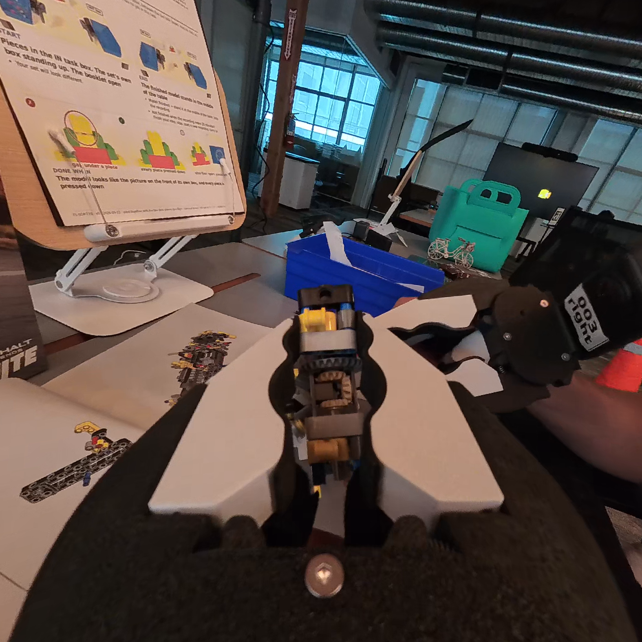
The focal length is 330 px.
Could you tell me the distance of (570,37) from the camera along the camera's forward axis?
13.817 ft

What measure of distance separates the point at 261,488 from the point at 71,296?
520mm

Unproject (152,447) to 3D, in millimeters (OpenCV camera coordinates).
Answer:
(-38, 29, 74)

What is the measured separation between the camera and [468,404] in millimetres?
84

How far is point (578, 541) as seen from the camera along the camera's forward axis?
0.173 feet

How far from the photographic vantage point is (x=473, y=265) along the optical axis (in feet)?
4.55

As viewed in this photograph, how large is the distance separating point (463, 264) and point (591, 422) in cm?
104.7

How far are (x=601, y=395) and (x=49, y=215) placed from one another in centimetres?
59.0

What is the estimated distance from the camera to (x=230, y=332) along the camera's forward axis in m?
0.49

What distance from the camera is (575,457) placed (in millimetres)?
370

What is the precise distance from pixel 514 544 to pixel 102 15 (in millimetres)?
543

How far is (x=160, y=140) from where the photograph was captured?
43.3 centimetres

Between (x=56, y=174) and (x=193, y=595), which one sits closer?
(x=193, y=595)

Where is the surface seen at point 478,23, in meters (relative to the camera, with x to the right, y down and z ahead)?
(2.093, -3.858, 4.586)

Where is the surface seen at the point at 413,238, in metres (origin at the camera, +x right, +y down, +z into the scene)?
(0.482, -0.404, 1.702)

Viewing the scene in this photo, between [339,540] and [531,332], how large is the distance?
0.702 feet

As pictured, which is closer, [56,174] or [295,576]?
[295,576]

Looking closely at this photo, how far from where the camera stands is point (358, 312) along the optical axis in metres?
0.13

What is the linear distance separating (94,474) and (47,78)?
0.35 m

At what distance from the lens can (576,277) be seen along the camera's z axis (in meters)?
1.16
